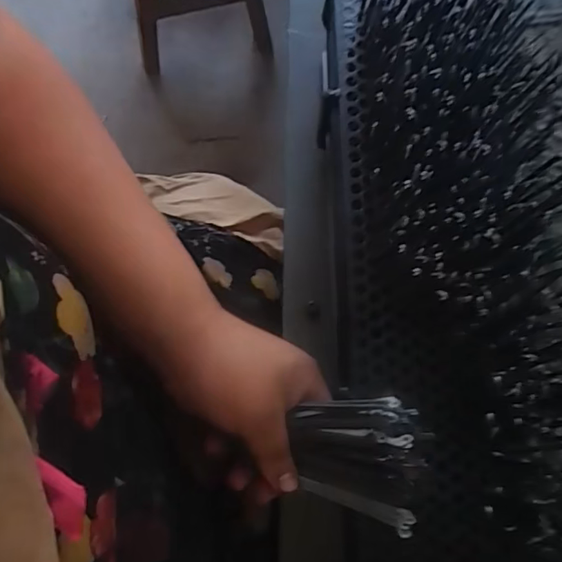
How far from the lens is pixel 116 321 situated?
0.30m

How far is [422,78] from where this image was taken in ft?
1.08

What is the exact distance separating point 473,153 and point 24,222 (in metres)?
0.25

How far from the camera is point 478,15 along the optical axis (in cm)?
34.1

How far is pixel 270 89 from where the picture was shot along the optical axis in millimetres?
1024

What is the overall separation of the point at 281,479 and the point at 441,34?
29.1 cm

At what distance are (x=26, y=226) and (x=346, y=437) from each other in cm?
20.3

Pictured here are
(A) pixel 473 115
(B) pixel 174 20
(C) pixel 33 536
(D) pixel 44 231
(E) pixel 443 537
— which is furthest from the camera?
(B) pixel 174 20

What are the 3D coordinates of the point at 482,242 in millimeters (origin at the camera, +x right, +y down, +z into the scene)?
(116, -21, 297)

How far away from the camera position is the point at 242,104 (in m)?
1.04

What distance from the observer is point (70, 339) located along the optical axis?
258mm

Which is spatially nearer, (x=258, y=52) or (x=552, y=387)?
(x=552, y=387)

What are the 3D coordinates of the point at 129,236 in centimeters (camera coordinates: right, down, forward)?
(-8.5, -2.4, 29.7)

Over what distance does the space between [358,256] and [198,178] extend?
11.22 inches

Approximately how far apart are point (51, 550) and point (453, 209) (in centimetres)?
26.4

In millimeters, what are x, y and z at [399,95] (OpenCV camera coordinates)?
(74, -113, 329)

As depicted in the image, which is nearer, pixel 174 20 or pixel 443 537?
pixel 443 537

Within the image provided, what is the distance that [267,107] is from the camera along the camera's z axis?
1035 mm

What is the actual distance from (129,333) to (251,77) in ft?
2.72

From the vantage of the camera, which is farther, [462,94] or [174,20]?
[174,20]

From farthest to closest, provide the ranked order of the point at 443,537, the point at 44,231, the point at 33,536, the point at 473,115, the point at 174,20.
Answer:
1. the point at 174,20
2. the point at 443,537
3. the point at 473,115
4. the point at 44,231
5. the point at 33,536

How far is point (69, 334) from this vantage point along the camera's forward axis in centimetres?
25.9

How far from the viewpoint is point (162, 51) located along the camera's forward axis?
0.99 m
